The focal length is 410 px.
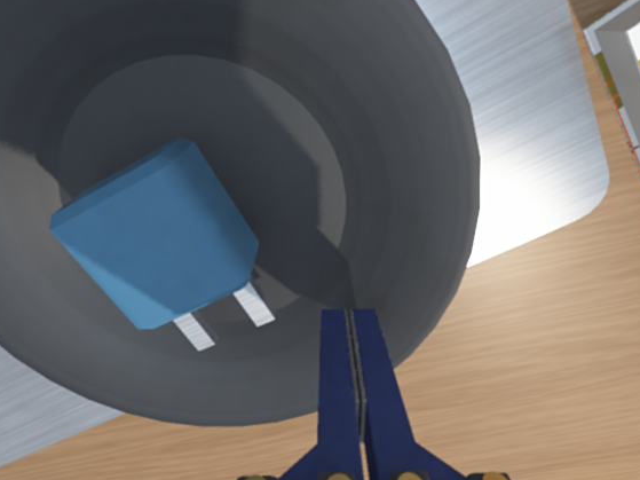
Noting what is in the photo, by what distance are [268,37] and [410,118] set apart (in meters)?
0.040

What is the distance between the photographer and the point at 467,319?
0.152m

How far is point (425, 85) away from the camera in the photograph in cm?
9.6

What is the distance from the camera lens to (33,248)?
12.4cm

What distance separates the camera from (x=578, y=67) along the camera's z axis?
11.1 centimetres

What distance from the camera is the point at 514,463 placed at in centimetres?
19.1

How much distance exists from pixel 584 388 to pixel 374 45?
159 millimetres

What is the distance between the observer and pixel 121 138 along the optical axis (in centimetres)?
11.4

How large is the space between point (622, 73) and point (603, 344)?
10.0cm

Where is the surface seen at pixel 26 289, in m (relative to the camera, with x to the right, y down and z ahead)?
(-0.092, 0.015, 0.127)

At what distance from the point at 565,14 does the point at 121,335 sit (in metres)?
0.162

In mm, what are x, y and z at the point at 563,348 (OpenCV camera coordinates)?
(92, 41, 159)

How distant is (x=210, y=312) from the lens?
0.469ft

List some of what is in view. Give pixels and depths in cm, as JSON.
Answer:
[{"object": "plate", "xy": [224, 73], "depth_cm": 10.7}, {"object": "charger", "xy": [165, 242], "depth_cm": 10.1}]

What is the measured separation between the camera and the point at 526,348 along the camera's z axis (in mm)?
159
